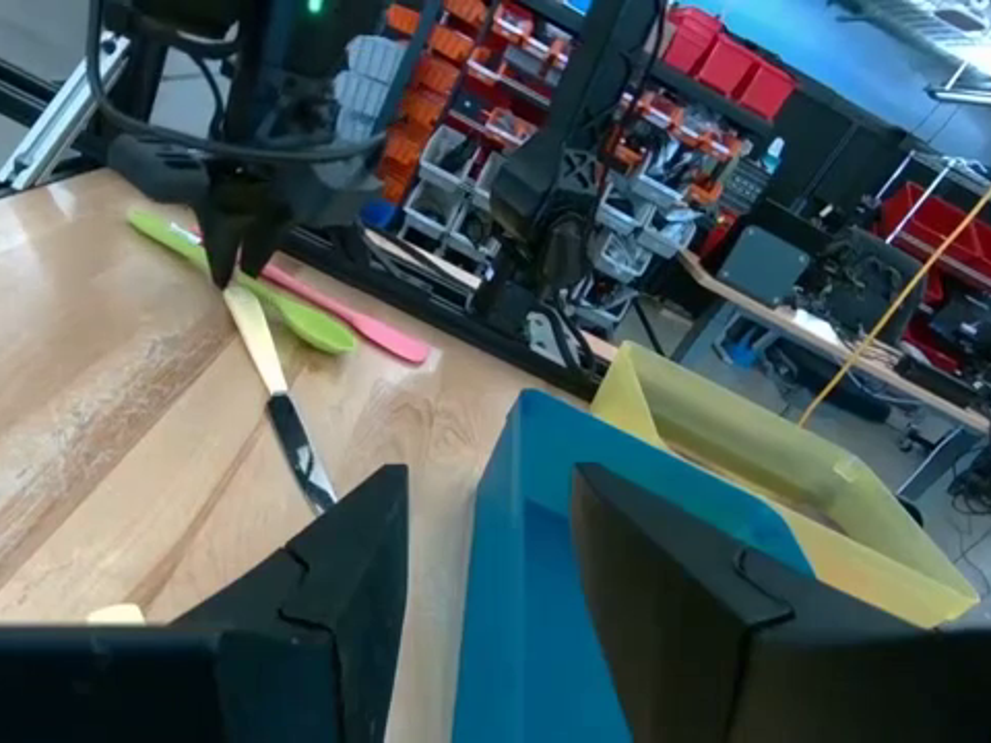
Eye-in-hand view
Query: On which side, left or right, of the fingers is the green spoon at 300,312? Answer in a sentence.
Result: The green spoon at 300,312 is positioned to the gripper's left.
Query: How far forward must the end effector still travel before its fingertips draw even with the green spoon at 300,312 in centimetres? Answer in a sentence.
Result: Looking down the gripper's axis, the fingertips are behind the green spoon at 300,312 by 35.5 centimeters.
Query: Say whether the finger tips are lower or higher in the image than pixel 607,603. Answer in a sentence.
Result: In the image, the finger tips appear higher than pixel 607,603.
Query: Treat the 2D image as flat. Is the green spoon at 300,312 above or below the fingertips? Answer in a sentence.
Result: The green spoon at 300,312 appears above the fingertips in the 2D image.
